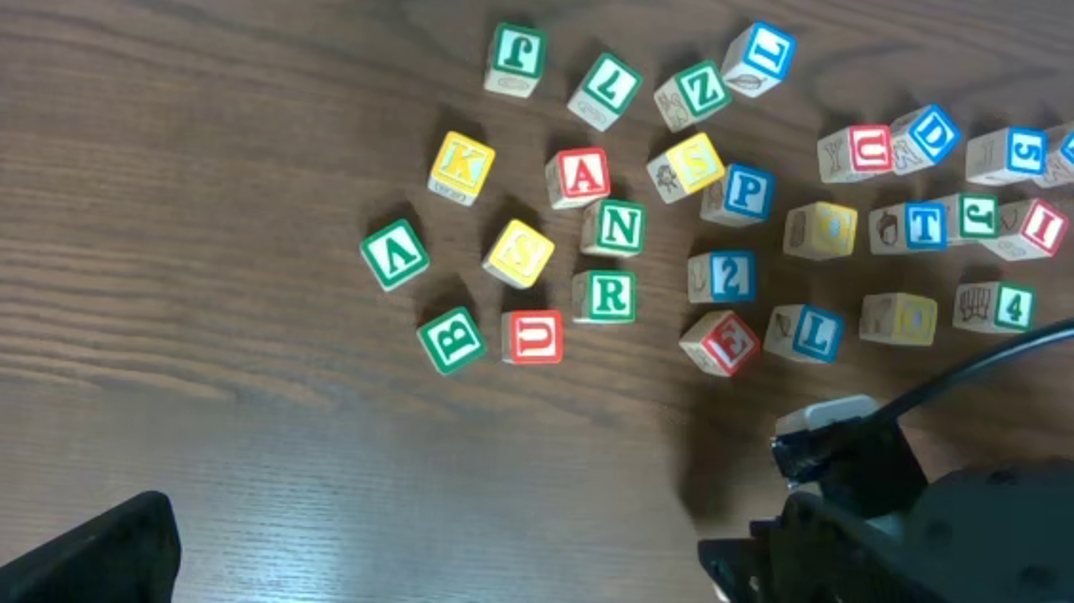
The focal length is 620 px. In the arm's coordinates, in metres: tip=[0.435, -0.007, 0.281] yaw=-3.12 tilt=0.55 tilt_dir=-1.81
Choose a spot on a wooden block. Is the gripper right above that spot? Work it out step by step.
Wooden block: at (759, 56)
Spot straight below the gripper: (394, 399)
Offset right in the image ~ 0.223 m
Offset up in the image ~ 0.217 m
Image right, in the arm's axes = (cos(yaw), sin(yaw)) = (cos(-3.12), sin(-3.12)) = (-1.000, -0.022)
Image up, in the arm's axes = (-sin(yaw), cos(yaw)) = (0.022, -1.000)
Move = offset right * image right + offset up * image up = 0.223 * (-1.000, -0.022) + 0.217 * (0.022, -1.000) = (-0.218, -0.222) m
Goal = tip + move = (0.435, -0.007) + (-0.218, -0.222) = (0.217, -0.229) m
Length of the move = sqrt((-0.218)**2 + (-0.222)**2) = 0.311 m
Lined up (within 0.02 m)? 0.311 >= 0.02, so no
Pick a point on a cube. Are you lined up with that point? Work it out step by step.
Cube: at (392, 250)
Spot straight below the gripper: (394, 399)
Offset right in the image ~ -0.004 m
Offset up in the image ~ 0.086 m
Image right, in the arm's axes = (cos(yaw), sin(yaw)) = (cos(-3.12), sin(-3.12)) = (-1.000, -0.022)
Image up, in the arm's axes = (-sin(yaw), cos(yaw)) = (0.022, -1.000)
Move = offset right * image right + offset up * image up = -0.004 * (-1.000, -0.022) + 0.086 * (0.022, -1.000) = (0.006, -0.086) m
Goal = tip + move = (0.435, -0.007) + (0.006, -0.086) = (0.441, -0.093) m
Length of the move = sqrt(0.006**2 + (-0.086)**2) = 0.086 m
Lined up (within 0.02 m)? 0.086 >= 0.02, so no
